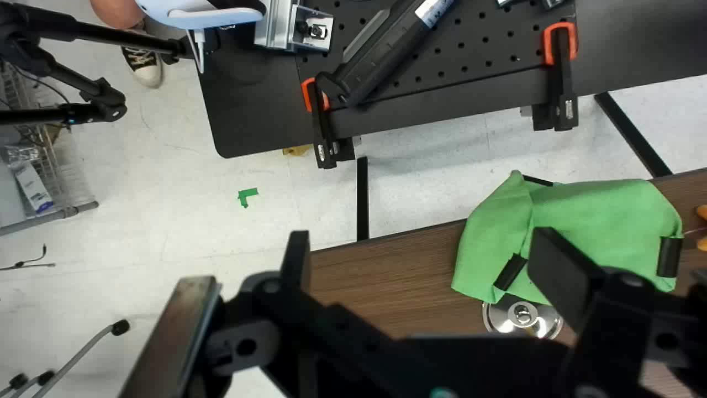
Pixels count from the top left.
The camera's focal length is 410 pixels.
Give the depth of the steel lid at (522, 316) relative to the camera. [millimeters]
Roughly 524mm.
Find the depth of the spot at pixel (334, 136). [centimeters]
About 53.8cm from the camera.
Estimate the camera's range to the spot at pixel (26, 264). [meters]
Its depth is about 1.690m.
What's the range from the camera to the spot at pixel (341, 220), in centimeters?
Roughly 133.6cm from the viewpoint.
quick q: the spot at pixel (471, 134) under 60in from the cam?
Yes
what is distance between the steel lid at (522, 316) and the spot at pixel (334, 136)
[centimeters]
They're about 33.8cm apart.
